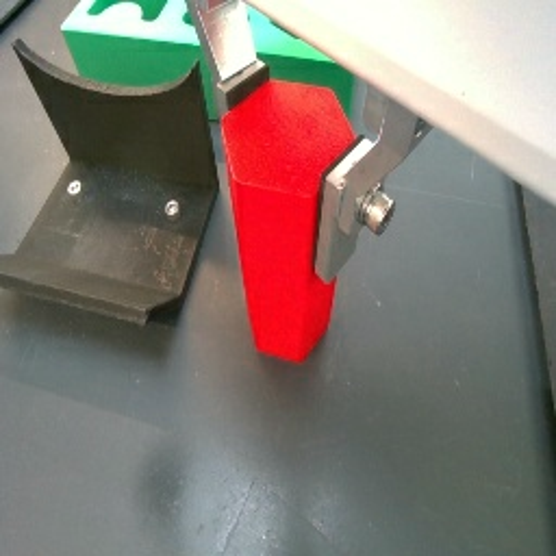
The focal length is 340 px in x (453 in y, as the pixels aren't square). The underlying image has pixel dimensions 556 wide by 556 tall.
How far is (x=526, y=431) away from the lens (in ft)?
0.564

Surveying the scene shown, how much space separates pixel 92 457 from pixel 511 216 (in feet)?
0.926

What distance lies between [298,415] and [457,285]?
0.117 m

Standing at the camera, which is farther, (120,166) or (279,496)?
(120,166)

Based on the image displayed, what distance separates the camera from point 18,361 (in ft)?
0.649

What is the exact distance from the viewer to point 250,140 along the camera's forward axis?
4.81 inches

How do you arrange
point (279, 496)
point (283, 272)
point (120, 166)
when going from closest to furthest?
point (283, 272) < point (279, 496) < point (120, 166)

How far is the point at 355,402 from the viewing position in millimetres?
181

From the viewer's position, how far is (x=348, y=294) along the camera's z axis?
209 mm

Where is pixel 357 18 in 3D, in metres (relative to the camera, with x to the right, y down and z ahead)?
(0.017, -0.039, 0.067)

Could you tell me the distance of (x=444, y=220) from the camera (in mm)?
231

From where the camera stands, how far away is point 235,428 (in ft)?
0.583

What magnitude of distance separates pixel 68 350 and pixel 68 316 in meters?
0.019

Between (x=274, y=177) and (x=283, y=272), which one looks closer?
(x=274, y=177)

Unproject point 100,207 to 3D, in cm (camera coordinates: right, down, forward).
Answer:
(-12.0, -3.7, 23.8)

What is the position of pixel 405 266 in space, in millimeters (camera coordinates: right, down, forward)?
(85, -6, 216)

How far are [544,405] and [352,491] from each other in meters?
0.109

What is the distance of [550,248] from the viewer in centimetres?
20.0

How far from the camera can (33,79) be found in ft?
0.713

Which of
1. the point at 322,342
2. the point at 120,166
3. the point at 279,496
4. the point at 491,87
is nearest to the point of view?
the point at 491,87

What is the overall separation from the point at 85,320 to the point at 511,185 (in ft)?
0.977

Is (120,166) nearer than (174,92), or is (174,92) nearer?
(174,92)

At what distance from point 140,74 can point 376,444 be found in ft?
0.867
